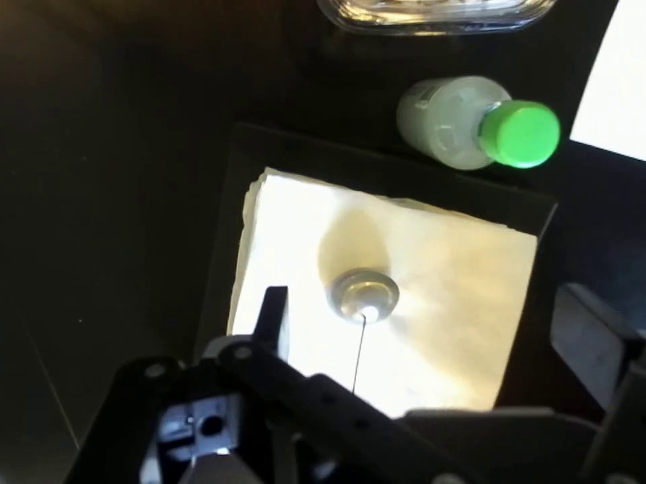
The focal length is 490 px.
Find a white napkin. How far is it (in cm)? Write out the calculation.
Position in the image: (324, 229)
Opposite edges: (238, 266), (514, 337)
Apparent span = √((514 - 238)² + (337 - 266)²) = 285 px
Actual span ≈ 16.8 cm
Distance = focal length × actual span / apparent span = 490 × 16.8 / 285 = 28.9 cm
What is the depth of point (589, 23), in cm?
33.6
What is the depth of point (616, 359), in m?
0.127
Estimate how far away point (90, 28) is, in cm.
32.2
